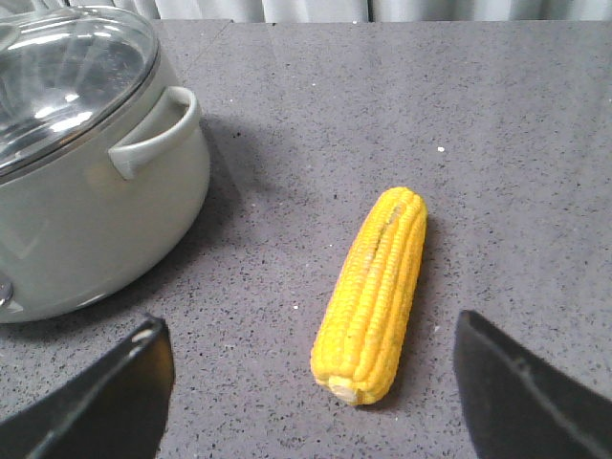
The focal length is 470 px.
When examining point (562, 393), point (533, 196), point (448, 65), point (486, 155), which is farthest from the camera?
point (448, 65)

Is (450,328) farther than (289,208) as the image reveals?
No

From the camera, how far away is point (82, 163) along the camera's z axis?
0.924 feet

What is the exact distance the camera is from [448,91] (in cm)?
48.8

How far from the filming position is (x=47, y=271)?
302mm

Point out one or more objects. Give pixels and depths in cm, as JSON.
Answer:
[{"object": "corn", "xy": [375, 292], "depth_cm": 27.5}]

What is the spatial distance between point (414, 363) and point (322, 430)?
6.9 cm

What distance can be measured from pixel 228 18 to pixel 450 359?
598 millimetres

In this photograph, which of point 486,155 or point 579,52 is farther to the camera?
point 579,52

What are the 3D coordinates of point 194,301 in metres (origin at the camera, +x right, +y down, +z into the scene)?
(-0.086, 0.062, 0.352)

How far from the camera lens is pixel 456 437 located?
10.28 inches

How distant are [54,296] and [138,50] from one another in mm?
185

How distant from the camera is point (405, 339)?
30.5cm

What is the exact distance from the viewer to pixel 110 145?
0.958ft

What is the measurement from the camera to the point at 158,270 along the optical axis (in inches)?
14.91

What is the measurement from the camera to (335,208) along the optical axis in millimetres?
397

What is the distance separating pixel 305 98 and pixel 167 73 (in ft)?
0.679

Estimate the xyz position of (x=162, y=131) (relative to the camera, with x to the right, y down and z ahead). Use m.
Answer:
(-0.102, -0.061, 0.324)
